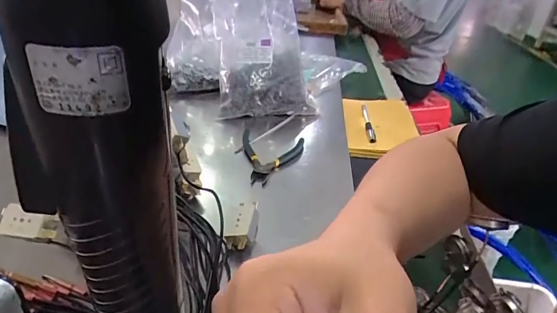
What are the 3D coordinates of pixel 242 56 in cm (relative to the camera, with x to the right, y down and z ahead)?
(-6.0, -16.7, 65.8)

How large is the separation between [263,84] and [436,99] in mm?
1181

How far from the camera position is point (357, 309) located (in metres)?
0.147

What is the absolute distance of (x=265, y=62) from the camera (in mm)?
669

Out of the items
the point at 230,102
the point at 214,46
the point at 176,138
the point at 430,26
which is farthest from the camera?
the point at 430,26

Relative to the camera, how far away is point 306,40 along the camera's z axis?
101.3cm

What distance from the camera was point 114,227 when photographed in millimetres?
126

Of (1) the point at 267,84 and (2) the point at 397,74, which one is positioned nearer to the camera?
(1) the point at 267,84

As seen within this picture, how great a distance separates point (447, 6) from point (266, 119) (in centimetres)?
101.4

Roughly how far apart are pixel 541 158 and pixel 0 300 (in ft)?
1.158

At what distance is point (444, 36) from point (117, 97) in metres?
1.563

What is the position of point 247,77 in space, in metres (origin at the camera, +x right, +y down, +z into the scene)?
(-0.052, -0.132, 0.657)

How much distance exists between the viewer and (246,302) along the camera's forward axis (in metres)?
0.140

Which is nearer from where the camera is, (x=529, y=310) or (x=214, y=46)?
(x=214, y=46)

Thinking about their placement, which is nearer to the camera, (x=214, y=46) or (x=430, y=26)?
(x=214, y=46)

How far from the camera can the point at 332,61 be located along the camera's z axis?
36.14 inches

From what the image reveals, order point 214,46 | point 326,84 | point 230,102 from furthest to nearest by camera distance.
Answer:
point 326,84, point 214,46, point 230,102

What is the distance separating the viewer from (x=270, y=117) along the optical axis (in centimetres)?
68.6

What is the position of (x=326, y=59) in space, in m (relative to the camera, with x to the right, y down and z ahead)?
(0.115, -0.231, 0.933)

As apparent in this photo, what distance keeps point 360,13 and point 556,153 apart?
148.8 centimetres

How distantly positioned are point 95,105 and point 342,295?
11.2 centimetres

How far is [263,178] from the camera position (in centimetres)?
52.0

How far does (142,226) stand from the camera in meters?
0.133
